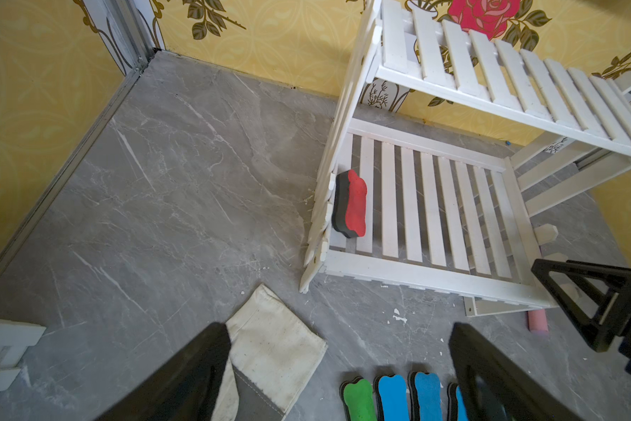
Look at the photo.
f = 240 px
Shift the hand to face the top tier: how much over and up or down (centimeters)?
right by 21.4 cm, up by 6.1 cm

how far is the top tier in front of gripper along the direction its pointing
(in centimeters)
14.8 cm

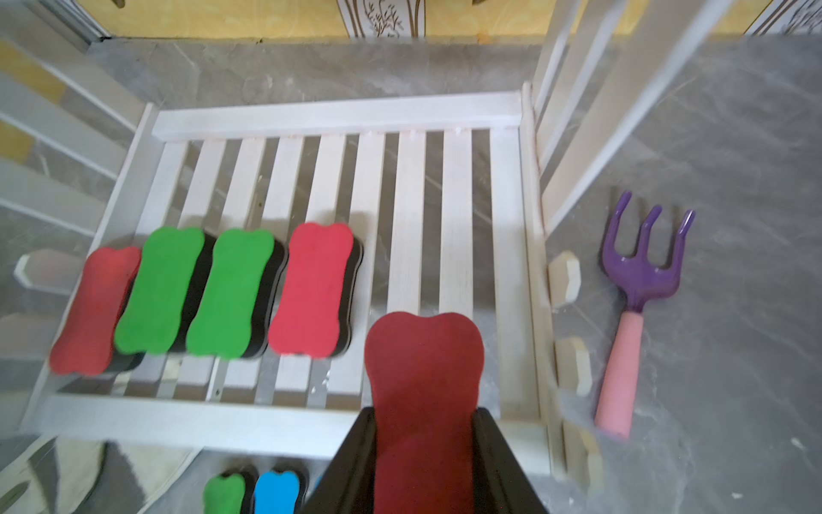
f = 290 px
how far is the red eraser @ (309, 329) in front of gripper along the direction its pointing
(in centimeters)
5.7 cm

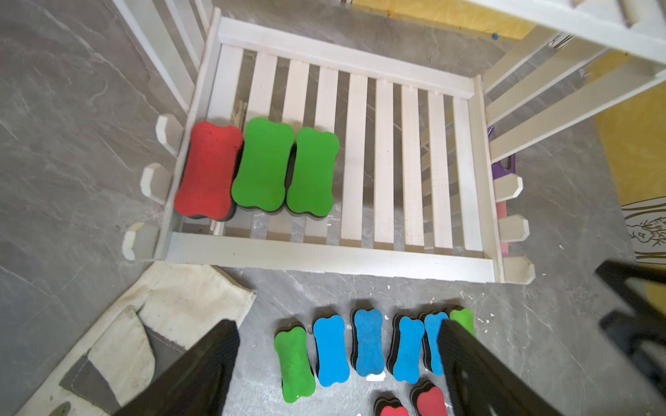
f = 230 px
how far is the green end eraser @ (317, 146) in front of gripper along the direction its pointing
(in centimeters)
13.2 cm

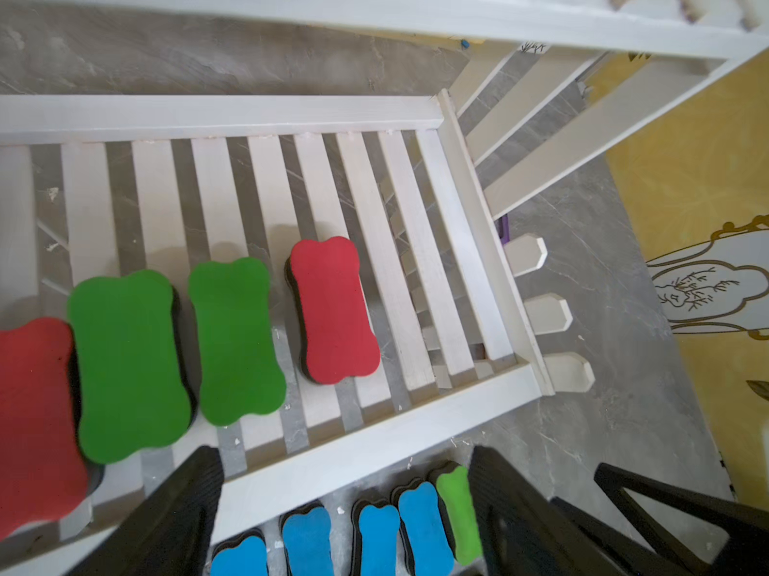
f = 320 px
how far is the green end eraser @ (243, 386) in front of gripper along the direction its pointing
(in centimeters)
4.8 cm

